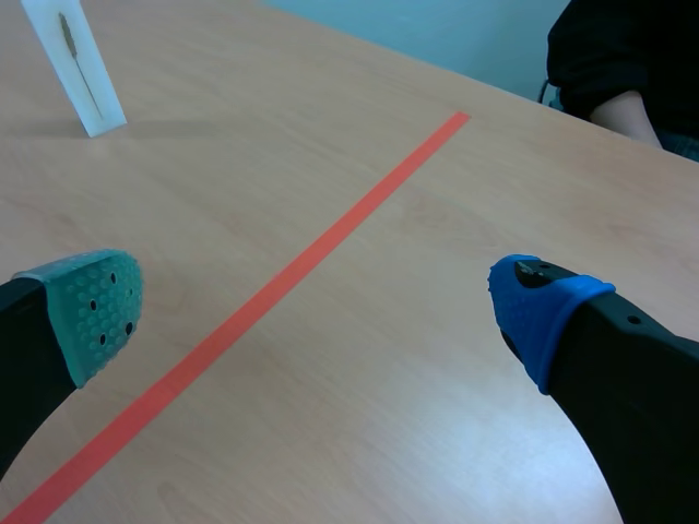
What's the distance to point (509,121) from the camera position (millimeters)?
552
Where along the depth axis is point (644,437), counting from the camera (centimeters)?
7.2
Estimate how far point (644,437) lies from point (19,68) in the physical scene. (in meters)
0.806
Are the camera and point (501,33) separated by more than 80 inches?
No
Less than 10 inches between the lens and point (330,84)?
No
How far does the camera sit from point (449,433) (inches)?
11.9
